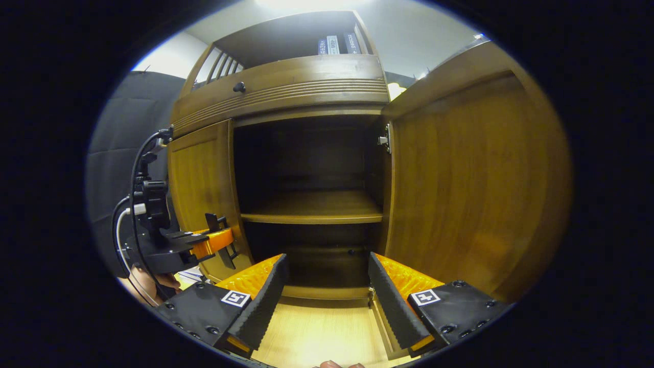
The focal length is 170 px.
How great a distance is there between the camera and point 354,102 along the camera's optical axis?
0.24 meters

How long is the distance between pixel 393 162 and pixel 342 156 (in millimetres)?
356

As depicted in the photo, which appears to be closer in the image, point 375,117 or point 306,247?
point 375,117

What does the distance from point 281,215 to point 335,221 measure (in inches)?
4.22

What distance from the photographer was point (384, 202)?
0.30 m

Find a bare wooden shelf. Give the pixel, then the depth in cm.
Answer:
(311, 207), 37.7 cm

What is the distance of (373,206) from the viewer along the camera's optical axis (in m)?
0.36

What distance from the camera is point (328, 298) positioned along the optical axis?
0.35 metres

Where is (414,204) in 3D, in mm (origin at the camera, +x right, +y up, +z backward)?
(112, -24, -191)

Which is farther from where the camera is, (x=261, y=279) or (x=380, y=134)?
(x=380, y=134)

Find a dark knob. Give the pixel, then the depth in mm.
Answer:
(238, 87), 226 mm

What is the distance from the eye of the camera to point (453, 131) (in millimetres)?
104

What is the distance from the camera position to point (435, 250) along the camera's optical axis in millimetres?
137

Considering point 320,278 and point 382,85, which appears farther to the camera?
point 320,278

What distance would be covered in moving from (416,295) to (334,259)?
21.32 inches

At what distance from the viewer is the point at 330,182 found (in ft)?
2.00

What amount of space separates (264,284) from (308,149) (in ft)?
1.81

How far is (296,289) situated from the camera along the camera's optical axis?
38.7 centimetres

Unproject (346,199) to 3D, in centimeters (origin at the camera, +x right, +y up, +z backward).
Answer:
(5.2, -3.4, -45.0)
